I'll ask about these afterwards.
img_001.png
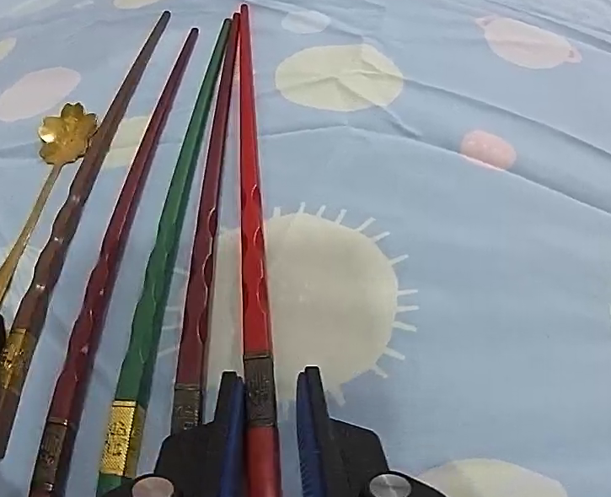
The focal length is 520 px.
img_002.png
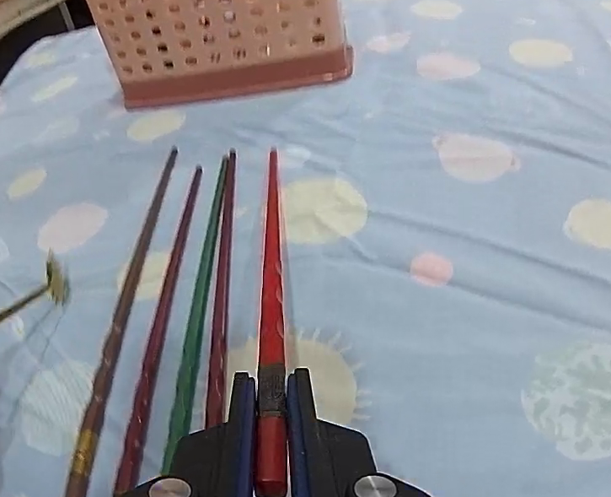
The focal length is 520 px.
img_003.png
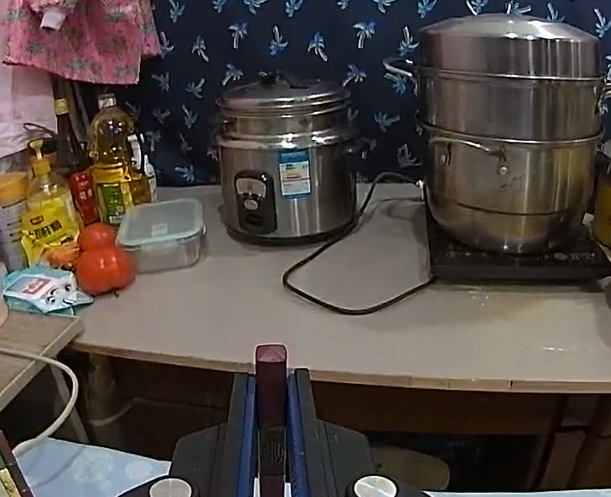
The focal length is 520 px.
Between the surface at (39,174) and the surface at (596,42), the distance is 0.919 m.
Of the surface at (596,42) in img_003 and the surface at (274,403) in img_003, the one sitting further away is the surface at (596,42) in img_003.
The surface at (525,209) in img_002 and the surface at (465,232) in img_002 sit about 0.036 m from each other.
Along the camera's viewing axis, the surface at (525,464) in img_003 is 0.796 m out.
